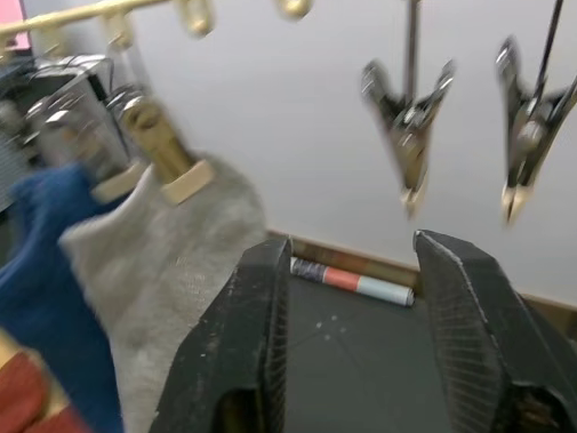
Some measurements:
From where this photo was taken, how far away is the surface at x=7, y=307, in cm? 20.4
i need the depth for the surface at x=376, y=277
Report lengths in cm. 126.2
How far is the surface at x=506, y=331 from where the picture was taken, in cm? 6.4
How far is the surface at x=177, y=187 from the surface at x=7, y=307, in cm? 9.1
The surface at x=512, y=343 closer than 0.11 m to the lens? yes
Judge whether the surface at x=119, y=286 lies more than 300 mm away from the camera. no
